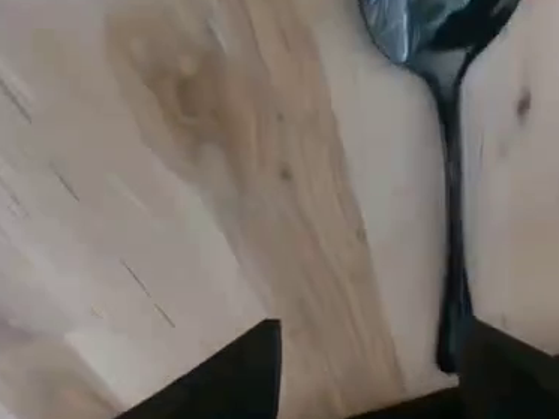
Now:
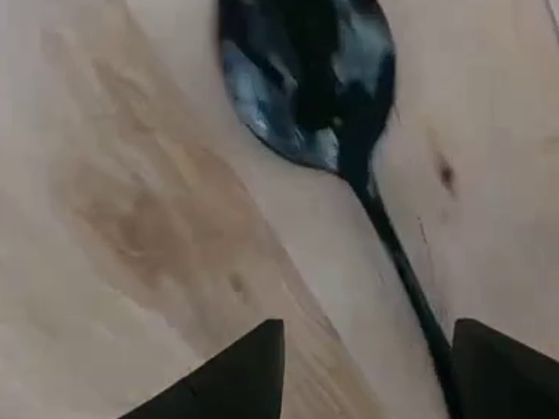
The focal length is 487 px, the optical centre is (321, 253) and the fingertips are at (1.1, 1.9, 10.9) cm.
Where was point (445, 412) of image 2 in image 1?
[436, 321]
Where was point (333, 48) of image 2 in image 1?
out of view
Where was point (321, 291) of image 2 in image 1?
[365, 199]
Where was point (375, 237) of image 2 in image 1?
[440, 154]
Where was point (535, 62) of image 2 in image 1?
out of view
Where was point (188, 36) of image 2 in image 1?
out of view
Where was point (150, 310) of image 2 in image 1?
[187, 184]
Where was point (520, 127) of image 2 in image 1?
out of view
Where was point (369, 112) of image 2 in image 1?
[481, 27]
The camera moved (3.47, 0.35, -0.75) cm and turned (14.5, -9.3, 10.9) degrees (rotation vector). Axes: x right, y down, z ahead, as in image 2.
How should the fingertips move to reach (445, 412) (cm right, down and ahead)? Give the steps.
Same point in image 1: (436, 321)
Lens distortion: small
Without the rotation = (436, 321) rotated by (-14.5, 9.3, -10.9) degrees = (560, 427)
Shift in x = 560 - 445 = 115 px
Pixels from centre = 560 - 321 = 239 px
Depth = (focal length · move right - pixels from centre · move ahead) / shift = (487 · 3.47 - 239 · (-0.75)) / 115 = (1689.89 - (-179.25)) / 115 = 1869.14 / 115 = 16.3 cm
Right of the camera = (x - centre x) · depth / focal length = (445 - 321) · 16.3 / 487 = 4.2 cm
Down from the camera = (y - centre y) · depth / focal length = (412 - 253) · 16.3 / 487 = 5.3 cm
From the fingertips = (right, down, depth) - fingertips = (4.2, 5.3, 16.3) - (1.1, 1.9, 10.9) = (3.1, 3.4, 5.4) cm
Between the fingers? no
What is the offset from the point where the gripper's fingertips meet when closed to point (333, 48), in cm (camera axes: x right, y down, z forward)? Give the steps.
Same point in image 1: out of view, so can't triangulate
Depth ≈ 11.0 cm
Right of the camera = (x - centre x) · depth / focal length = (333 - 321) · 11.0 / 487 = 0.3 cm
Down from the camera = (y - centre y) · depth / focal length = (48 - 253) · 11.0 / 487 = -4.6 cm
From the fingertips = (right, down, depth) - fingertips = (0.3, -4.6, 11.0) - (1.1, 1.9, 10.9) = (-0.8, -6.5, 0.1) cm
Between the fingers? no
